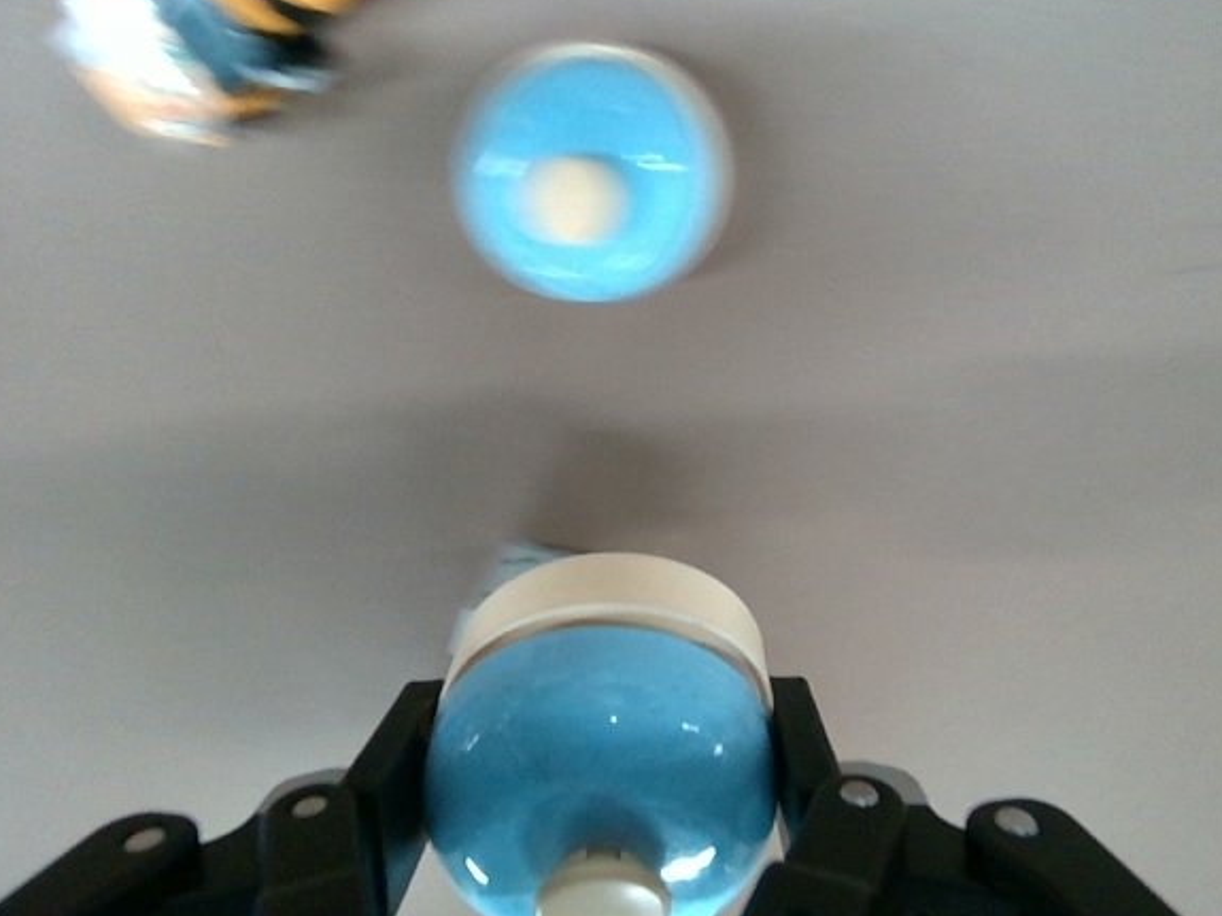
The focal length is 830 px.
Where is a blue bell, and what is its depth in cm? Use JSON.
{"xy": [598, 740], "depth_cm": 11.2}
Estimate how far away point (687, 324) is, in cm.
23.7
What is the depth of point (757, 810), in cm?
11.9
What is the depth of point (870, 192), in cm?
21.5
